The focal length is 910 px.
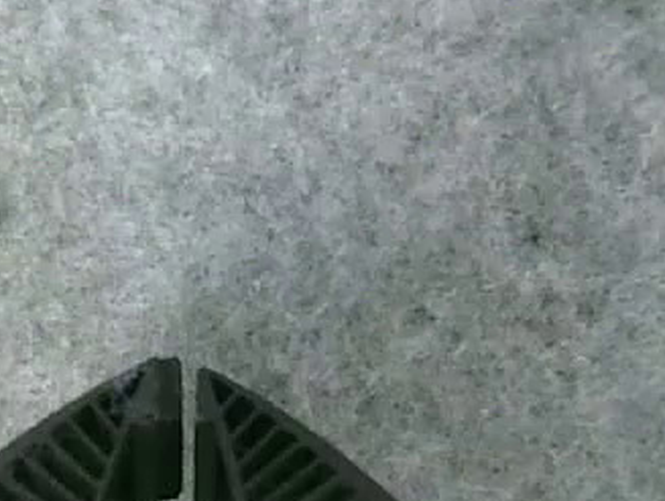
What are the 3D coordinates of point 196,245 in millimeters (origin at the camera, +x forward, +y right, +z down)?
(140, -21, -1)

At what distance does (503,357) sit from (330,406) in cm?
2.7

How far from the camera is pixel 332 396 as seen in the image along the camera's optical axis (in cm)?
13.8

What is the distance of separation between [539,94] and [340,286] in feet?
0.139

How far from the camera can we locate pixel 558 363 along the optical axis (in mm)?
140

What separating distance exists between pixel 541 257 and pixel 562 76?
0.028m

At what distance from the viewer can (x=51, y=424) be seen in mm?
110

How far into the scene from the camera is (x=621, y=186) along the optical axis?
143 millimetres

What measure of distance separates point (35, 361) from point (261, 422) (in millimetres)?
41

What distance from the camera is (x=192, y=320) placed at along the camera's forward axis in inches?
5.46

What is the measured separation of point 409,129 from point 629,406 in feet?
0.171

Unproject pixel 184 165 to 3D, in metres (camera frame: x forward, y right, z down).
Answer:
(0.141, -0.023, -0.013)

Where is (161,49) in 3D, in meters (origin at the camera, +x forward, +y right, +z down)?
(0.142, -0.027, -0.032)

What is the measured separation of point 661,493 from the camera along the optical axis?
0.456 ft

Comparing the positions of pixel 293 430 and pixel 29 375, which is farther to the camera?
pixel 29 375

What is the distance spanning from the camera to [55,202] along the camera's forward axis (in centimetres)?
14.0

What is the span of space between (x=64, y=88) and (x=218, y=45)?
0.025m

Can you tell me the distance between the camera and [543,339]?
0.461 ft

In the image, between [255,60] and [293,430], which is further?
[255,60]

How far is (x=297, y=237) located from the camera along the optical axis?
0.140 metres
